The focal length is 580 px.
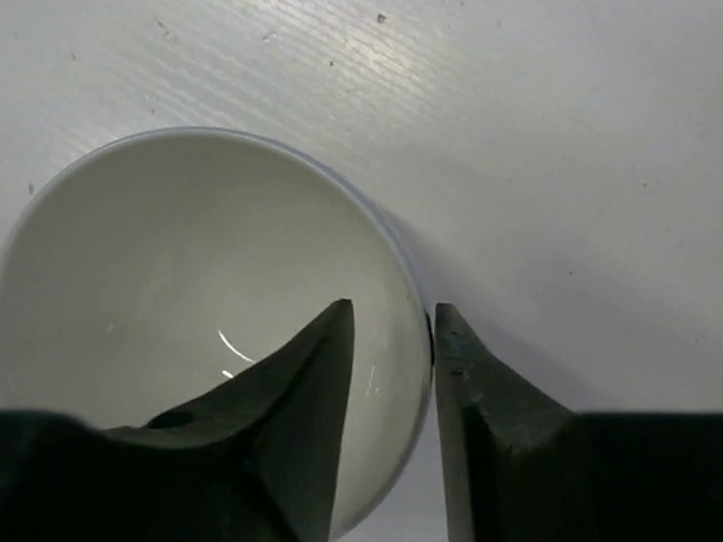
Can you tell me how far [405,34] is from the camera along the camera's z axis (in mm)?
191

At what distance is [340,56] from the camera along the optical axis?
19.6 cm

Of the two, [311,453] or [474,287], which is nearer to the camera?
[311,453]

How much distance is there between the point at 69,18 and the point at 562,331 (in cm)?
20.6

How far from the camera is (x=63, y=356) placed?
6.88 inches

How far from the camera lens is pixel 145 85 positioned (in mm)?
206

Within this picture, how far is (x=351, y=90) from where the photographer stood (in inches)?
7.75

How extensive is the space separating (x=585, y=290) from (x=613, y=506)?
17.6cm

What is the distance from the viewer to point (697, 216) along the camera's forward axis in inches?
7.39

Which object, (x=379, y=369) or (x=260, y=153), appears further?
(x=379, y=369)

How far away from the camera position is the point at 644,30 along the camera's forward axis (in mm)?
180

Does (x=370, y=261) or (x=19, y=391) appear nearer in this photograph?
(x=19, y=391)

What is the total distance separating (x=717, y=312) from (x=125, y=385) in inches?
7.90

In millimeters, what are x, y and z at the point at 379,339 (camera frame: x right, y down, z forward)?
(6, 23, 194)

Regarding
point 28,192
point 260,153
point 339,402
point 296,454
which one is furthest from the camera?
point 28,192

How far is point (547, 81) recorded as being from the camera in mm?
187

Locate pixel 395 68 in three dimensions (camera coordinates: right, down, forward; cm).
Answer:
(1.2, -6.9, 19.4)

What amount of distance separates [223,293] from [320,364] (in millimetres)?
93

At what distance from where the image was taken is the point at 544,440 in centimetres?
4.1

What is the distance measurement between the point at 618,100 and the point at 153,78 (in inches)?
6.34

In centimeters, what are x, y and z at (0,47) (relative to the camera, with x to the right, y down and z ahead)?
(-12.8, -8.0, 21.1)

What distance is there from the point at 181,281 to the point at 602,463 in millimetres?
177

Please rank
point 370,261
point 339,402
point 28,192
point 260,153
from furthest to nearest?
point 28,192 > point 370,261 > point 260,153 > point 339,402
